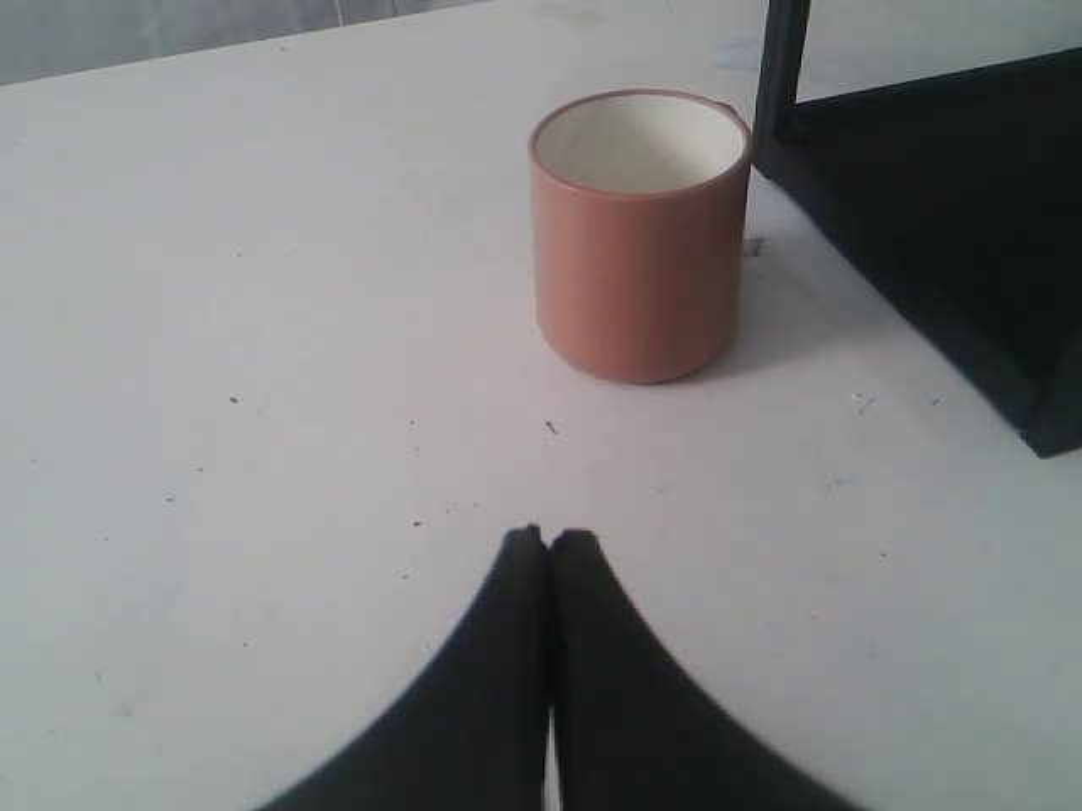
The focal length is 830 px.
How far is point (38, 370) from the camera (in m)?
0.355
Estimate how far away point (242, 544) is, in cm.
28.0
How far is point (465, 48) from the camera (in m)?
0.625
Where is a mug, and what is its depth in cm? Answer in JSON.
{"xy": [641, 234], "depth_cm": 28.2}
